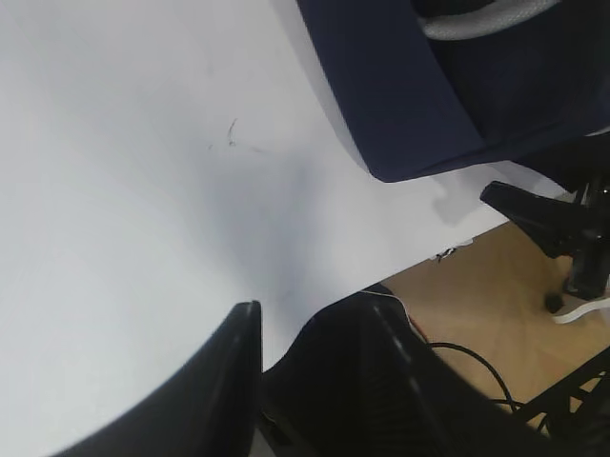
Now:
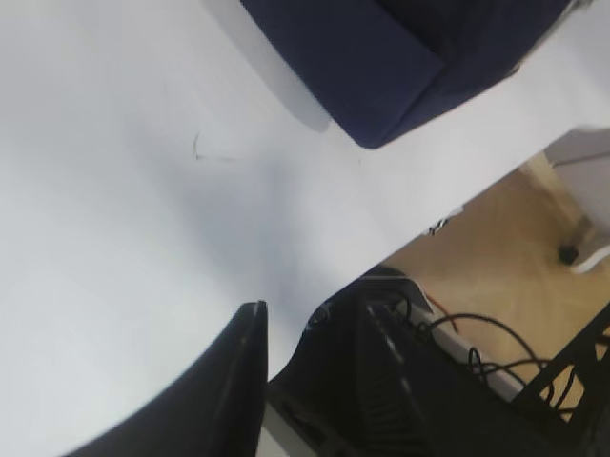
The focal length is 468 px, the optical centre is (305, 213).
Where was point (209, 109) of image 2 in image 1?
[248, 100]
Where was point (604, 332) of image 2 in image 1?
[582, 386]
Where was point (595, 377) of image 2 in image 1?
[566, 428]
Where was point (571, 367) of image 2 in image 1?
[543, 414]
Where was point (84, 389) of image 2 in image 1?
[78, 350]
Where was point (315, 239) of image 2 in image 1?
[326, 244]
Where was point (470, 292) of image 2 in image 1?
[452, 323]
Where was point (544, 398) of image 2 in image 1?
hidden
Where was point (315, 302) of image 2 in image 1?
[316, 306]
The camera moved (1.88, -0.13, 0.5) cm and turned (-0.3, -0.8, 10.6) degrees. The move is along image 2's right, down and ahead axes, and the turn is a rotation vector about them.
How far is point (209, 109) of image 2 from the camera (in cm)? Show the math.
Match in image 1: (248, 100)
Lens distortion: small
With the camera's turn undone = (248, 100) rotated by (0.3, 0.8, -10.6) degrees = (235, 109)
Shift in x = 235 - 209 = 26 px
Pixels from centre = 235 - 305 = -70 px
Depth = (focal length × move right - pixels from centre × move ahead) / shift = (468 × 1.88 - (-70) × 0.5) / 26 = (879.84 - (-35)) / 26 = 914.84 / 26 = 35.2 cm
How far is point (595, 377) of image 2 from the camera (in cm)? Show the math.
Match in image 1: (566, 428)
Lens distortion: small
With the camera's turn undone = (566, 428) rotated by (0.3, 0.8, -10.6) degrees = (609, 374)
Shift in x = 609 - 595 = 14 px
Pixels from centre = 609 - 305 = 304 px
Depth = (focal length × move right - pixels from centre × move ahead) / shift = (468 × 1.88 - 304 × 0.5) / 14 = (879.84 - 152) / 14 = 727.84 / 14 = 52.0 cm
